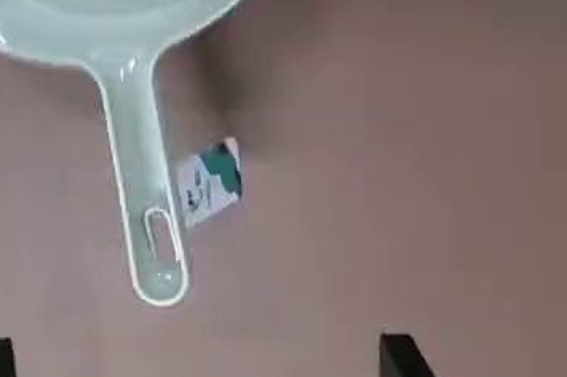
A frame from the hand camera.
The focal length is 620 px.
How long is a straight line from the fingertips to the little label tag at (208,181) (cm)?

~22.0 centimeters

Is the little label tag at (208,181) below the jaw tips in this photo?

no

